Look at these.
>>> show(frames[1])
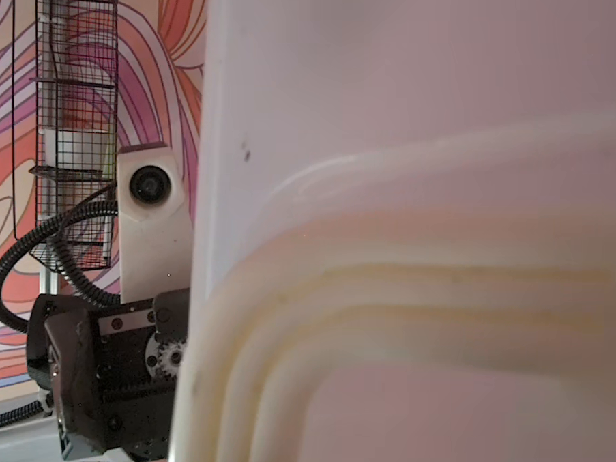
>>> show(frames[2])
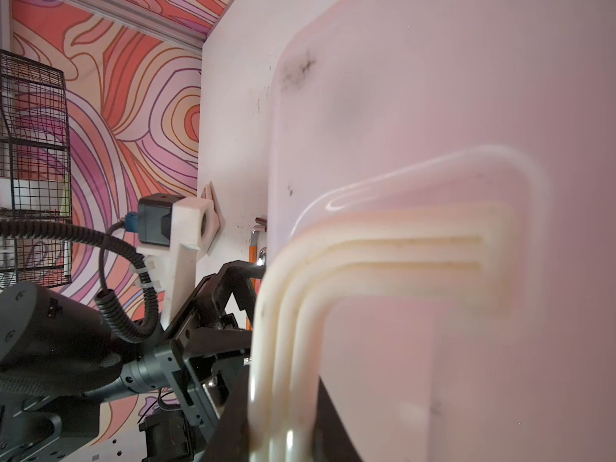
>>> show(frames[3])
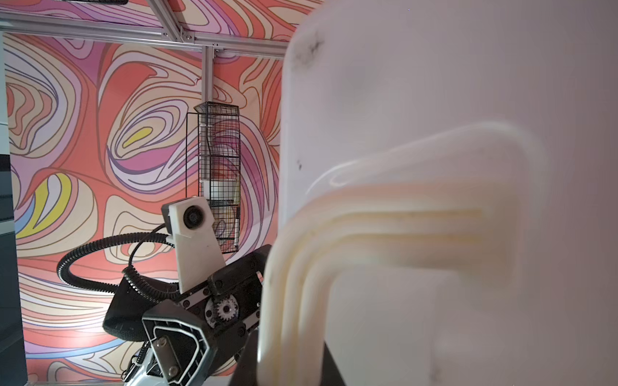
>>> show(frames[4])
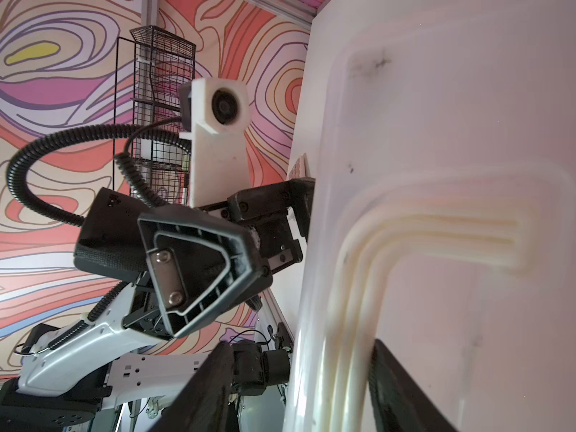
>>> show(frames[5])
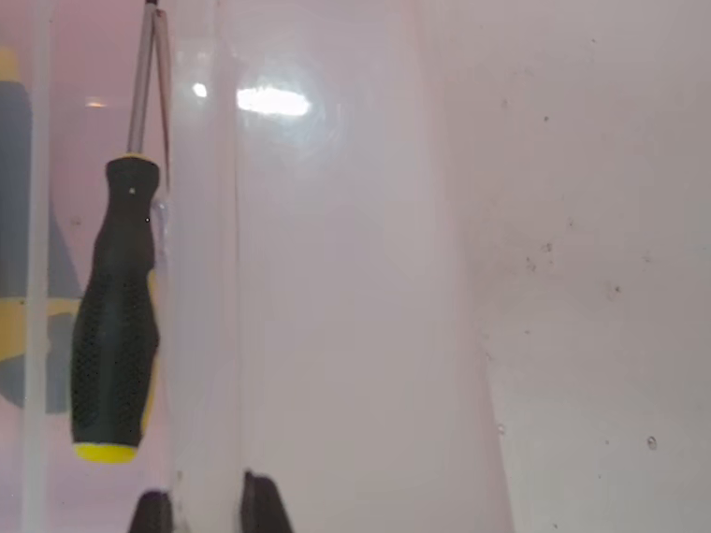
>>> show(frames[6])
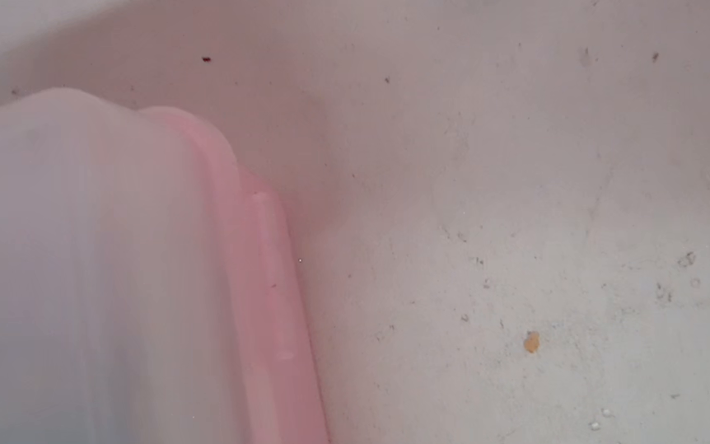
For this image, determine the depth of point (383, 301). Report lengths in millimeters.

235 mm

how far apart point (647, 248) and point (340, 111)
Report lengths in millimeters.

136 mm

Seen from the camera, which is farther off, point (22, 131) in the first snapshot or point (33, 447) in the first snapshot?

Point (22, 131) in the first snapshot

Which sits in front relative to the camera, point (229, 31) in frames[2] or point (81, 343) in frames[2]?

Point (81, 343) in frames[2]

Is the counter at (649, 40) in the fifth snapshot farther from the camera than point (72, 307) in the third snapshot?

Nope

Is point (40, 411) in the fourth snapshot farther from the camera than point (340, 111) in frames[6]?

Yep

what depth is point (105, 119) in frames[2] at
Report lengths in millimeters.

545 mm

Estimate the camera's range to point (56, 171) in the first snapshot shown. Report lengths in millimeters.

611 mm

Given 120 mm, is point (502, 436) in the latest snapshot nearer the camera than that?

Nope

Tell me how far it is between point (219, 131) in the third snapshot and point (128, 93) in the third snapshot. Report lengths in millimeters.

292 mm

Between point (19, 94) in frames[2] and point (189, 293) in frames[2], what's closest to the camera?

Point (189, 293) in frames[2]

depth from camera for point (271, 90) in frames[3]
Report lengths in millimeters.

764 mm

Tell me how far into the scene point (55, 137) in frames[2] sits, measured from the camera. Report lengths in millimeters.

464 mm

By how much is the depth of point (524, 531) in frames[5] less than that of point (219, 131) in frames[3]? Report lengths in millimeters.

352 mm

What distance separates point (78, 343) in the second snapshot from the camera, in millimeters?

153 mm

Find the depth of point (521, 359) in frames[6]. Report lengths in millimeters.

219 mm

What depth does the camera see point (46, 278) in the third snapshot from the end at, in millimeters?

619 mm

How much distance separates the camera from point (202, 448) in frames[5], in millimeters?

92 mm

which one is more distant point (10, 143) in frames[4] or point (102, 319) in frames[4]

Point (10, 143) in frames[4]

